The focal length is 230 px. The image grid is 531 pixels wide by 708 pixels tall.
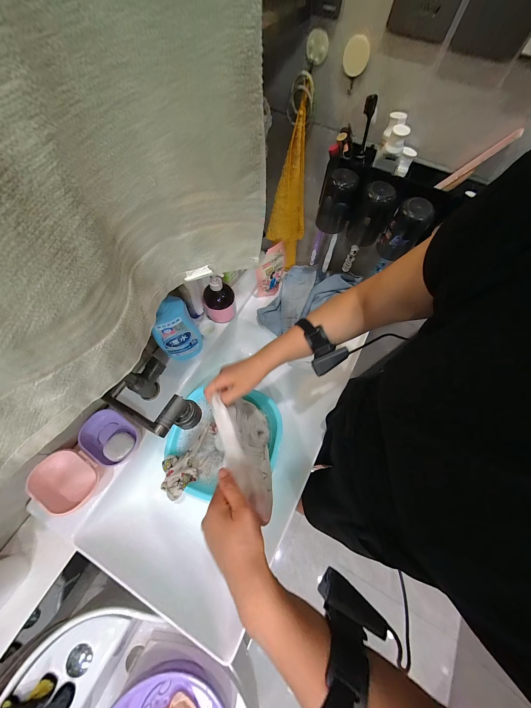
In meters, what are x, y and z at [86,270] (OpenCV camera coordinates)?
(-0.146, -0.068, 0.190)

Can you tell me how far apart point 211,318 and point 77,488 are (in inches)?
19.06

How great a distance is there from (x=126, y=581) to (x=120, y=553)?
5.1 cm

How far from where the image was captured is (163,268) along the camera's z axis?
0.310m

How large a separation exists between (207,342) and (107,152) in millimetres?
483

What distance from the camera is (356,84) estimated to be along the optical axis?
1.360ft

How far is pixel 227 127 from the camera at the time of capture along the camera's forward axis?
0.205 m

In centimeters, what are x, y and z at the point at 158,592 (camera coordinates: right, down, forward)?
(-21.3, 47.4, 46.4)

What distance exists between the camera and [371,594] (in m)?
1.074

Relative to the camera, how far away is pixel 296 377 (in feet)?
2.419

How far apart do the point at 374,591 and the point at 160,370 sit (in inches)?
54.83

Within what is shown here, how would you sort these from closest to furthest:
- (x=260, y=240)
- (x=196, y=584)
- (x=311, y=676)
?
(x=311, y=676) < (x=260, y=240) < (x=196, y=584)

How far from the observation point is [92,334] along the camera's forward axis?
0.710 ft

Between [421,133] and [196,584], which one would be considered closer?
[421,133]

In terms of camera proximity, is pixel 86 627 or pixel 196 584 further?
pixel 86 627

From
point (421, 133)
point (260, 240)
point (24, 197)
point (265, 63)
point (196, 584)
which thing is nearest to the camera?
point (24, 197)

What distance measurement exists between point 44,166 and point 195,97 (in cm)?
13.1

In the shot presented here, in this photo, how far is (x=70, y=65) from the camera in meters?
0.149

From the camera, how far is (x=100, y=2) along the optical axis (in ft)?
0.467

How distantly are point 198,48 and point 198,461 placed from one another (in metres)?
0.663

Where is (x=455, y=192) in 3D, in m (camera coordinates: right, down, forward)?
(0.347, -0.294, 0.428)

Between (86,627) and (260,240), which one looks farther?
(86,627)

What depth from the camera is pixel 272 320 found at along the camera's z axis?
678 mm
